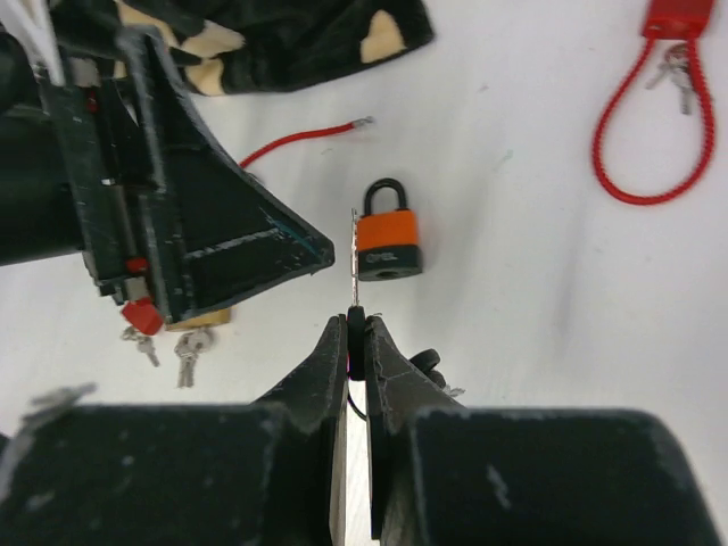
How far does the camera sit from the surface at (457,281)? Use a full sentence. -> The estimated depth of the surface at (457,281) from the camera is 28.8 centimetres.
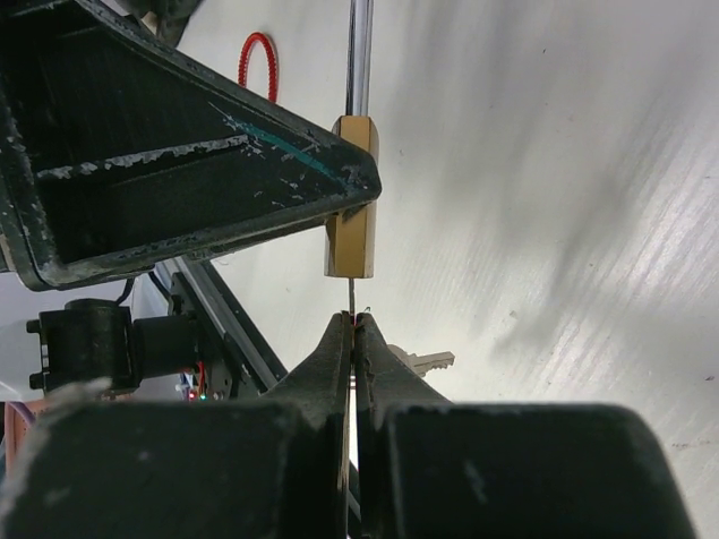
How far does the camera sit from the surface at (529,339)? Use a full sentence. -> The estimated depth of the surface at (529,339) from the camera is 18.5 centimetres.
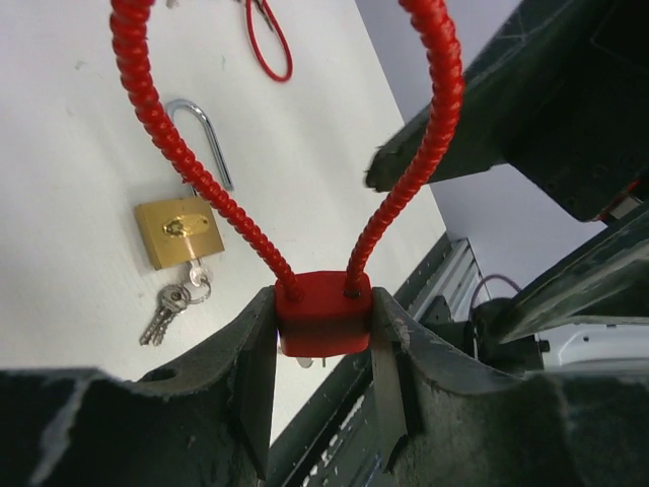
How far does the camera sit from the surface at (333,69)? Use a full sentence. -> The estimated depth of the surface at (333,69) from the camera is 52.8 centimetres.
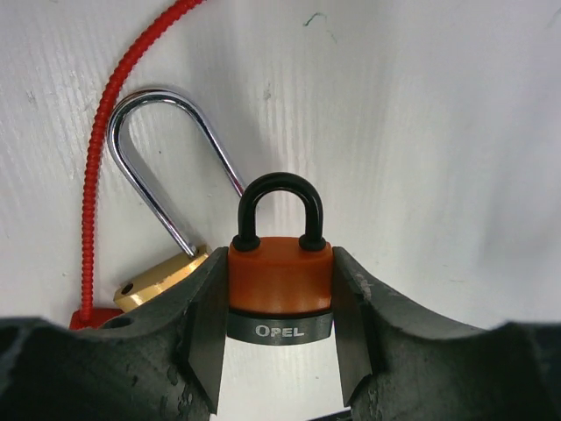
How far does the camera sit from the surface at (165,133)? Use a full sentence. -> The estimated depth of the surface at (165,133) from the camera is 15.8 centimetres.
